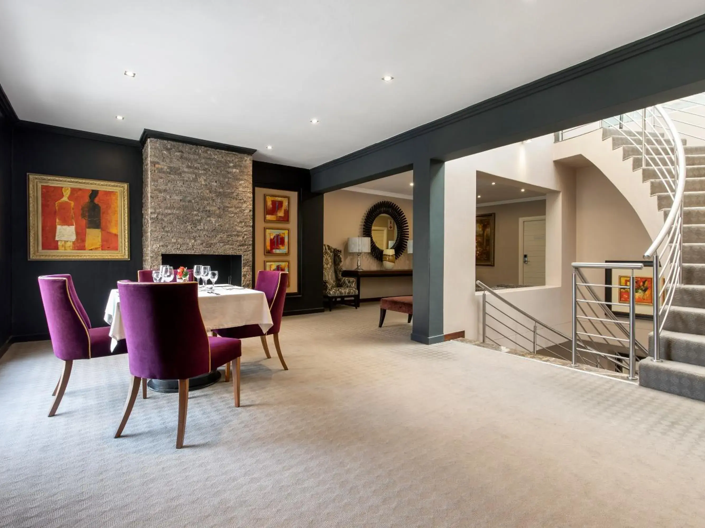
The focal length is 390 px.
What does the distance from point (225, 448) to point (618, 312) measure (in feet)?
22.8

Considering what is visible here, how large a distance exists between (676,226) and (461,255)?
215 centimetres

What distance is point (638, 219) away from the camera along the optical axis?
661 centimetres

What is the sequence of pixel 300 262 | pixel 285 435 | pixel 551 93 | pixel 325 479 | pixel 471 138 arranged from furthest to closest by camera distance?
pixel 300 262 → pixel 471 138 → pixel 551 93 → pixel 285 435 → pixel 325 479

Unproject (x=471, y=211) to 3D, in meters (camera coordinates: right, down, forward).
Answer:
(1.61, -0.71, 5.30)

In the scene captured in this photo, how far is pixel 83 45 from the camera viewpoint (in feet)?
9.22

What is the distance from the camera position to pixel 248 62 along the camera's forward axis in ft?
10.1

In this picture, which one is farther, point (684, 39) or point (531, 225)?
point (531, 225)

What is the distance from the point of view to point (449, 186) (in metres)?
5.02

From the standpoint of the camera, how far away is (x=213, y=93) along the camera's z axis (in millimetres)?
3646

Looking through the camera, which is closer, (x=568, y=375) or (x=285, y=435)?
(x=285, y=435)

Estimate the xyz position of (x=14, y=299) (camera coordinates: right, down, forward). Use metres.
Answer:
(-4.05, 0.42, 4.53)

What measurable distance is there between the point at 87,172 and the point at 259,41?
11.7ft

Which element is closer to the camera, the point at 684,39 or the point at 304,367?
the point at 684,39

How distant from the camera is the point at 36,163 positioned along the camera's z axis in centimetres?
463

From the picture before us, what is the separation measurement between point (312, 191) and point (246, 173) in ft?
4.89

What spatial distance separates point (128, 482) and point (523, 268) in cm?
915

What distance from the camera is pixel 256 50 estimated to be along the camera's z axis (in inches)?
114

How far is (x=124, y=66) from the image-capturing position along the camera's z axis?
10.2ft

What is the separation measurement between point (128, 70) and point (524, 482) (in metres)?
4.00

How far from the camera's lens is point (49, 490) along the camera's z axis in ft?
5.56

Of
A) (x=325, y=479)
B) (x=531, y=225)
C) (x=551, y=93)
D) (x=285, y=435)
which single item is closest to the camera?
(x=325, y=479)

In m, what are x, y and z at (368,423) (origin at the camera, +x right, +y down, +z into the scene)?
(0.10, 1.00, 2.42)
